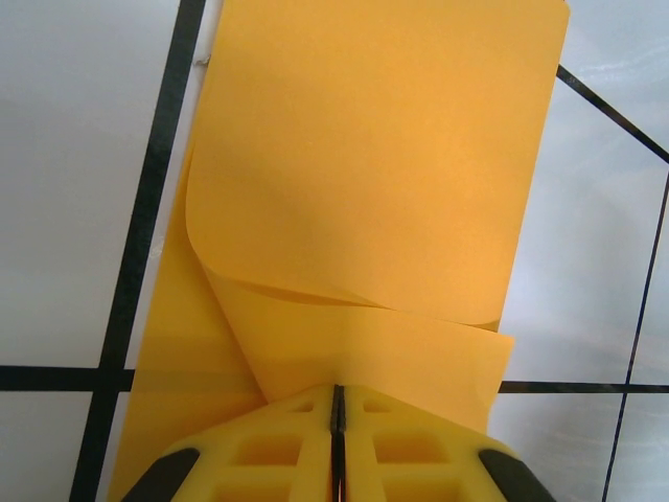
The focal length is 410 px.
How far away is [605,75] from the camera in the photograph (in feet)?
0.467

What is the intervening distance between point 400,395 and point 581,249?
92 millimetres

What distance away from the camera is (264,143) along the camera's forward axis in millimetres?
80

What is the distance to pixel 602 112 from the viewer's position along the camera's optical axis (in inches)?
5.67

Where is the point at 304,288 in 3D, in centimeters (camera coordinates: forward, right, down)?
(8.6, -0.6, 0.7)

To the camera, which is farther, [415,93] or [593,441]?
[593,441]

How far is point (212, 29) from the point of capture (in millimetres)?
73

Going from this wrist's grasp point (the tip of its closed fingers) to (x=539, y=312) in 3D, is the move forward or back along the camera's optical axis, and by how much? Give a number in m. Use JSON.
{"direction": "forward", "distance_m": 0.042}

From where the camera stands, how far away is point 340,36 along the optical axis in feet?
0.284

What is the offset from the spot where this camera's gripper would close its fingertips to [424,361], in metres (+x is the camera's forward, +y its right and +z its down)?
(0.011, 0.022, -0.007)

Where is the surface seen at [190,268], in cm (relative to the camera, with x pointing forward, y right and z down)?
(7.5, -2.6, 0.3)

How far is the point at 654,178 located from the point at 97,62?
20.1 centimetres

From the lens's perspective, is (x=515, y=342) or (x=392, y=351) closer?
(x=392, y=351)

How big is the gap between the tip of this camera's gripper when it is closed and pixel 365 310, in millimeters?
22

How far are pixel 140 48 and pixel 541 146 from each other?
0.113 m

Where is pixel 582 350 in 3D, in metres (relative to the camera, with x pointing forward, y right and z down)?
(0.154, 0.094, 0.036)

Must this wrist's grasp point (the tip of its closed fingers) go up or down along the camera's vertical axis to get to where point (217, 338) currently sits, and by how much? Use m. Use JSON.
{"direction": "up", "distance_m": 0.018}

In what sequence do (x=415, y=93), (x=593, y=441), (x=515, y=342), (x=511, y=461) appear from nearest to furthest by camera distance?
(x=511, y=461) < (x=415, y=93) < (x=515, y=342) < (x=593, y=441)

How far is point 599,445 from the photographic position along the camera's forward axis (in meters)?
0.169

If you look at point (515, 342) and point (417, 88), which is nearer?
point (417, 88)

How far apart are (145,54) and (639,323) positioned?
20.6cm

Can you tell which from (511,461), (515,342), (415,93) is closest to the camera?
(511,461)

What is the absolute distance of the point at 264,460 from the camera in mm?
72

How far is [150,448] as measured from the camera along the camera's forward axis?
0.246ft

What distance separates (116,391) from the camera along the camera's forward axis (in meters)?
0.071

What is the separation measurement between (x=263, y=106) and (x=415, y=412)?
0.064 metres

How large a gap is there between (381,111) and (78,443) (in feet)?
0.287
